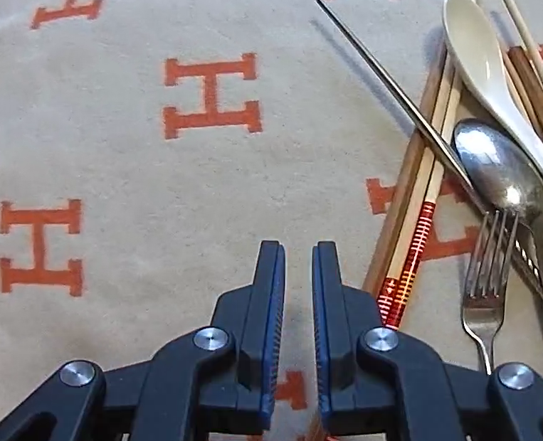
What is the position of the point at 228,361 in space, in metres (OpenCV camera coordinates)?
(-0.009, 0.028, 0.084)

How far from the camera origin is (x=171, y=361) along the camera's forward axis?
0.08 meters

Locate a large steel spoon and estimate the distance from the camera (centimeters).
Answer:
(497,163), 18.1 centimeters

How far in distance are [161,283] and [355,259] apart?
82 millimetres

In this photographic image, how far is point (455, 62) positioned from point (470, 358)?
13.9 cm

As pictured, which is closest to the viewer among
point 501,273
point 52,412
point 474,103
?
point 52,412

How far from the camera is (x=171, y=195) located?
0.19m

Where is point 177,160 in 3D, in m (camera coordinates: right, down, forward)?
(-0.043, -0.026, 0.195)

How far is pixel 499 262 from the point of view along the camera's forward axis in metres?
0.18

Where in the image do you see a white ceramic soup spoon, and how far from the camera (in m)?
(484, 67), 0.197 m

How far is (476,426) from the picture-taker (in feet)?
0.23

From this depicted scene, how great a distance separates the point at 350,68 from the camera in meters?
0.21

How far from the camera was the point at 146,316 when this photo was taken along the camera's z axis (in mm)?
178

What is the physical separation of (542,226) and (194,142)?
0.538ft

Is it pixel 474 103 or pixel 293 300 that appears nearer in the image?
pixel 293 300

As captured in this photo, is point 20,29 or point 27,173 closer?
point 27,173

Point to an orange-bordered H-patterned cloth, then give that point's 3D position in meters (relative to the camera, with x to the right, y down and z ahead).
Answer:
[100, 115], at (-0.086, -0.049, 0.202)

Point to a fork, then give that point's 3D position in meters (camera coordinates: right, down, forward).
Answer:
(487, 273), at (0.094, 0.027, 0.176)

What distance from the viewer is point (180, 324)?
0.580 feet

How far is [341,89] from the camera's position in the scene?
0.20 metres

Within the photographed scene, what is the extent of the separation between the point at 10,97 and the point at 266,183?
15.2 centimetres
